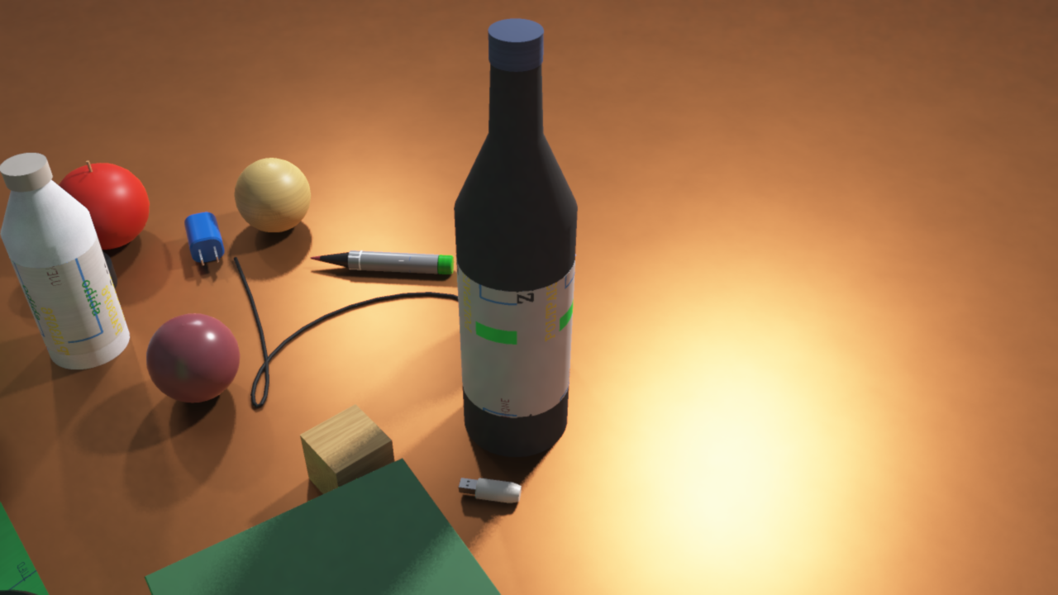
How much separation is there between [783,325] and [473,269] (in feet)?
1.05

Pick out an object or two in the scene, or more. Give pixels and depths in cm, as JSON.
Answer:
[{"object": "plug", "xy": [491, 489], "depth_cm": 65.2}, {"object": "bottle", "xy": [516, 261], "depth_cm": 58.0}]

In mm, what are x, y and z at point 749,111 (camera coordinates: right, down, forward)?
(243, -205, 1079)

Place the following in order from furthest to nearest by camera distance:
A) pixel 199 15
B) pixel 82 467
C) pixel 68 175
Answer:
1. pixel 199 15
2. pixel 68 175
3. pixel 82 467

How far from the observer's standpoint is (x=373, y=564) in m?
0.57

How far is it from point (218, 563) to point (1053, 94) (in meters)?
1.03

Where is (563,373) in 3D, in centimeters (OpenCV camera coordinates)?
(2.3, 5.2, 66.3)

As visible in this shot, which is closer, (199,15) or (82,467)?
(82,467)

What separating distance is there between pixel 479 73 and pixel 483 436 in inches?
22.99

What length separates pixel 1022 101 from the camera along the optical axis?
43.45 inches

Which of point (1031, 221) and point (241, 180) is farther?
point (1031, 221)

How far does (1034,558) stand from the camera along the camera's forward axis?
0.63 meters

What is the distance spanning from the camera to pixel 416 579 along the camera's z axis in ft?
1.85

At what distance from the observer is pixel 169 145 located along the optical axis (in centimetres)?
101.4

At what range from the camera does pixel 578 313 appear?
81.1cm

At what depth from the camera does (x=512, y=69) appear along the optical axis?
0.53 meters

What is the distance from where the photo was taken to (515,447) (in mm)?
683

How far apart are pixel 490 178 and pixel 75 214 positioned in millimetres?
328
